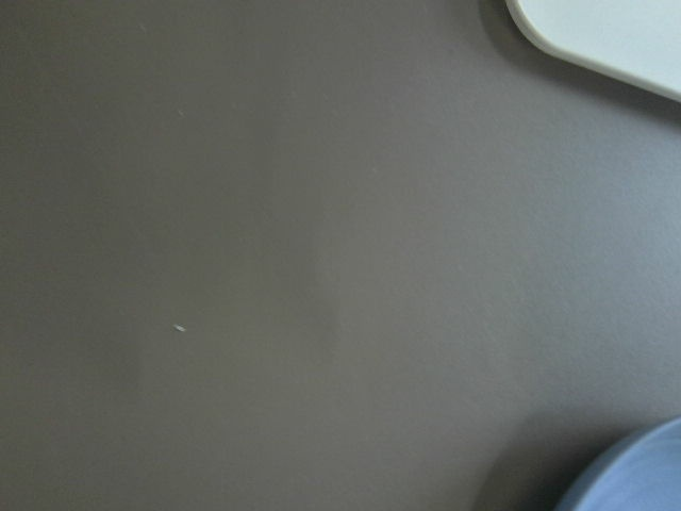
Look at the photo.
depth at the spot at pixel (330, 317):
224 millimeters
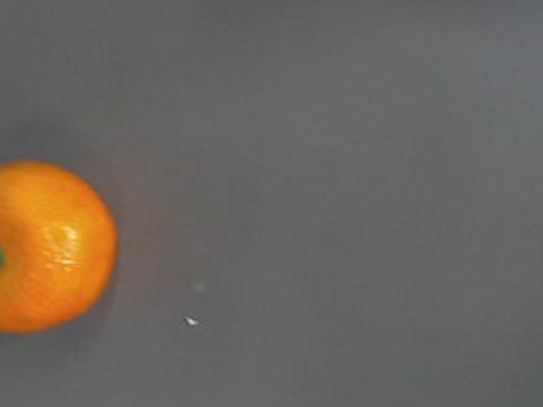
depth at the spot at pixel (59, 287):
337 millimeters
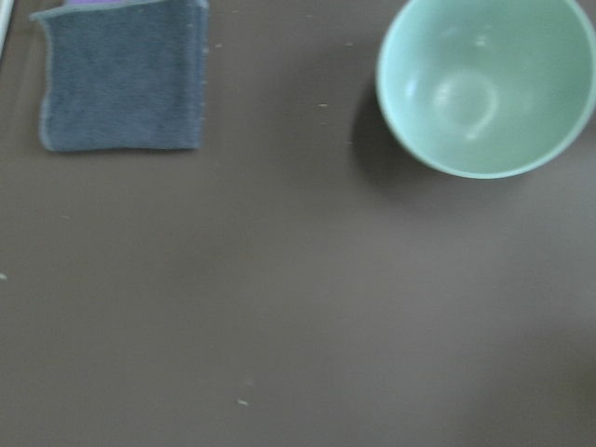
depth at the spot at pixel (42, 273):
335 millimeters
